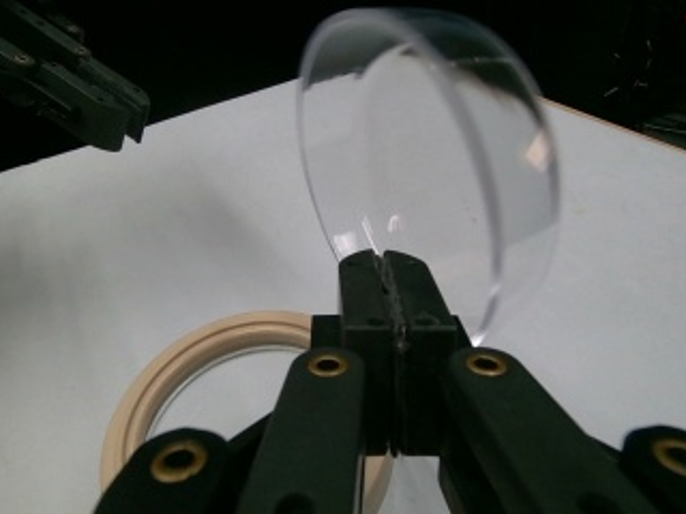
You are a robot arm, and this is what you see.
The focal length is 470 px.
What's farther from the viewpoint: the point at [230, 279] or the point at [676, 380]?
The point at [230, 279] lies farther out.
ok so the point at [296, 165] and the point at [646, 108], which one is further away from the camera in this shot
My answer is the point at [646, 108].
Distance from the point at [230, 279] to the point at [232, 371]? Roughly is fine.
It's about 71 millimeters.
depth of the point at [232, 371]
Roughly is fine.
Around 251 millimeters.
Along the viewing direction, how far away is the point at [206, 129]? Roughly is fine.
The camera is 464 millimeters from the point at [206, 129].
